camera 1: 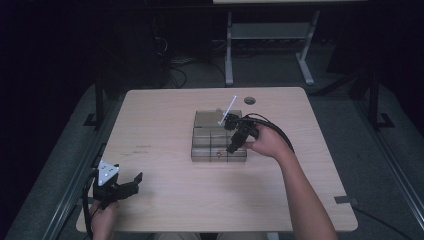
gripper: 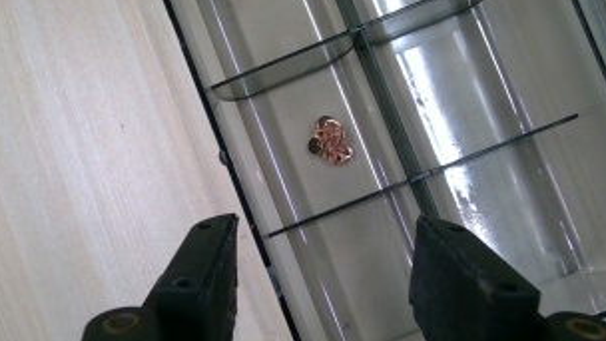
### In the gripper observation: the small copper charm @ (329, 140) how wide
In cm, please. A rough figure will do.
2cm

